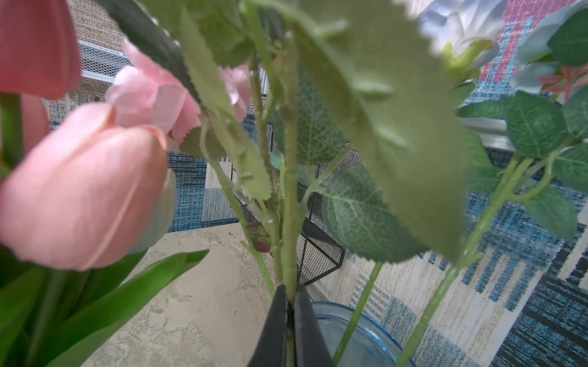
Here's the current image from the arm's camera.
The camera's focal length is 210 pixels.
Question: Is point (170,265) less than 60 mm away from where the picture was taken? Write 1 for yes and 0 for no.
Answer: 0

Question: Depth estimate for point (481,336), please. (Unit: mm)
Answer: 280 mm

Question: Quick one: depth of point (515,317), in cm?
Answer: 25.6 cm

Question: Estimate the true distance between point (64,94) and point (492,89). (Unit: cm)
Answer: 39.4 cm

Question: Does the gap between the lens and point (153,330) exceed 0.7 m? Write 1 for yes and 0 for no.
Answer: 0

